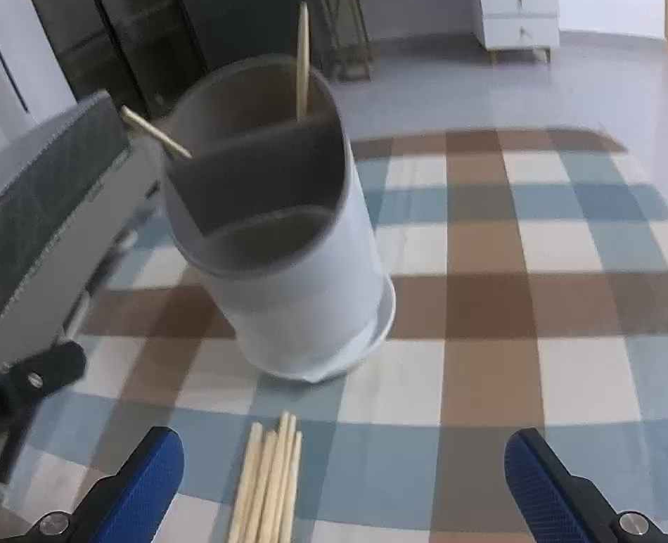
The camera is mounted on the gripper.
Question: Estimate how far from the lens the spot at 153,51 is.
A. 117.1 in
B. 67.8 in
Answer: B.

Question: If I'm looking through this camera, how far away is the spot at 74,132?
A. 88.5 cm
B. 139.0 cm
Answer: A.

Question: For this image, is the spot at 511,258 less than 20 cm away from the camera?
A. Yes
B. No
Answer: B.

